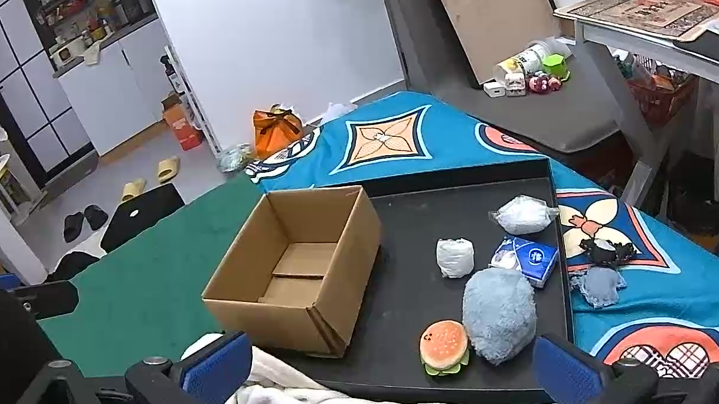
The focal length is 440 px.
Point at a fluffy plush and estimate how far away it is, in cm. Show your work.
Position in the image: (497, 296)
Edges: (499, 268), (499, 363)
Size in the image = 363 - 268 = 95 px
Actual size ~ 9.4 cm
Distance = focal length * actual size / size in the image = 440 * 9.4 / 95 = 43.5 cm
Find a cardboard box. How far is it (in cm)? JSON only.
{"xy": [291, 280], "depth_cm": 59.2}
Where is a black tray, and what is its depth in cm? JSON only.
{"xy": [422, 208], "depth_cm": 64.6}
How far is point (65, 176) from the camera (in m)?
2.64
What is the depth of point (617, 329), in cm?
41.7
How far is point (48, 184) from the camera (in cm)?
266.5
